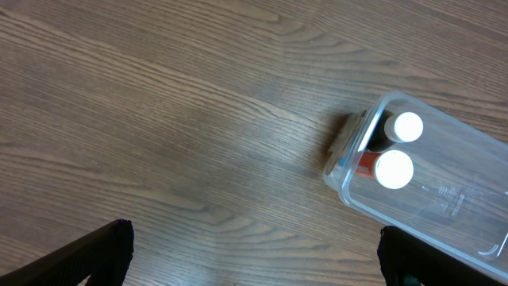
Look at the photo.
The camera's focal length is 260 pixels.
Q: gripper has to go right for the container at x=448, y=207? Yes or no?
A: Yes
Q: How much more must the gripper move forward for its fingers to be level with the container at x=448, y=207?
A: Approx. 22.7 centimeters
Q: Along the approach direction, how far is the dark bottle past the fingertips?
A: Approx. 16.7 centimeters
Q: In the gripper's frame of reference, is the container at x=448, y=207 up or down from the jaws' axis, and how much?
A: Down: 17.8 centimeters
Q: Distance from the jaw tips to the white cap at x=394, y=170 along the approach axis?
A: Approx. 13.3 centimeters
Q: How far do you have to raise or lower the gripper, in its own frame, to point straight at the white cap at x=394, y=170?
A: Down: 5.5 centimeters
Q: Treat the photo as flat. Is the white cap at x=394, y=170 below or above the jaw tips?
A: Above
